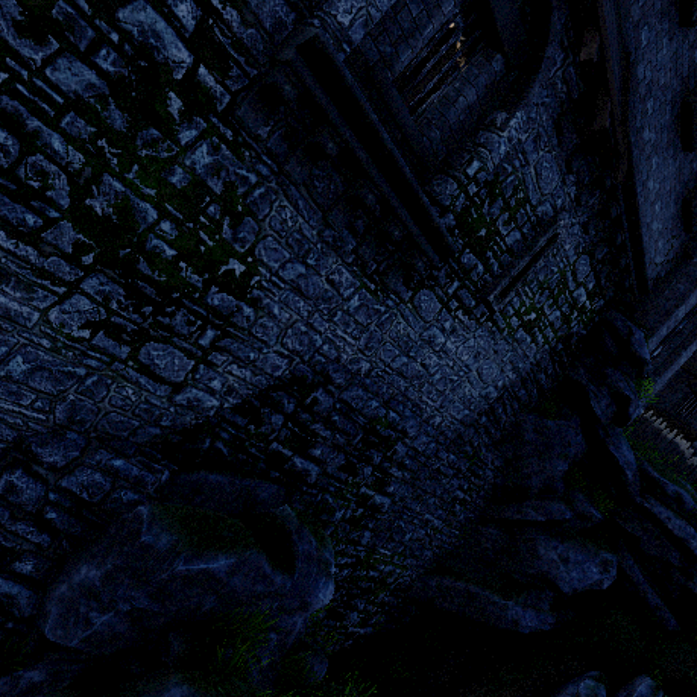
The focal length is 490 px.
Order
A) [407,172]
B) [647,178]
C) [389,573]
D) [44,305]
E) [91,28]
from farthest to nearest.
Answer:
[389,573] → [647,178] → [407,172] → [44,305] → [91,28]

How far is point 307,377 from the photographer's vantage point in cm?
910

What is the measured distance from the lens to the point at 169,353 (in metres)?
7.51

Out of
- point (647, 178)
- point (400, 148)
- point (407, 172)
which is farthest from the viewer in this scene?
point (647, 178)

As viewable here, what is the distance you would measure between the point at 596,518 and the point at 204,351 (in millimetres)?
14301

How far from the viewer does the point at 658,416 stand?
2476cm

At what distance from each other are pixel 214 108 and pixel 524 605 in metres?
15.3

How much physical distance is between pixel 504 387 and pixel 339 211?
8.01 m

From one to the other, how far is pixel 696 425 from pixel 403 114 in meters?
24.7

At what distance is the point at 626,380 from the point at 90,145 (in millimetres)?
14396

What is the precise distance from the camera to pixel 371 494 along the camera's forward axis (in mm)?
11347

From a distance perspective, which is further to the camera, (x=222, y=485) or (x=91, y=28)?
(x=222, y=485)

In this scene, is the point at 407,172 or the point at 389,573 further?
the point at 389,573

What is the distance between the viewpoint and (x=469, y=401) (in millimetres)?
12674

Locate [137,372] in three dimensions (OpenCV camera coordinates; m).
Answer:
(-3.05, 0.39, 7.42)

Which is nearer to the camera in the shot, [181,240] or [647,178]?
[181,240]

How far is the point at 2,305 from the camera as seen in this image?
6119mm

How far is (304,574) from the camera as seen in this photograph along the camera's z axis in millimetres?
8140

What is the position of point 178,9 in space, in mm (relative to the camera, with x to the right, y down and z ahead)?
(-1755, -3547, 5523)

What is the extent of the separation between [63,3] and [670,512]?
19.8 meters

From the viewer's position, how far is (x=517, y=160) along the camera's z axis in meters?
9.07

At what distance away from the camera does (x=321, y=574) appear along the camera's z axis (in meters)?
8.36

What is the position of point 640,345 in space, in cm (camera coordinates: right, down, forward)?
(879, -6, 1389)
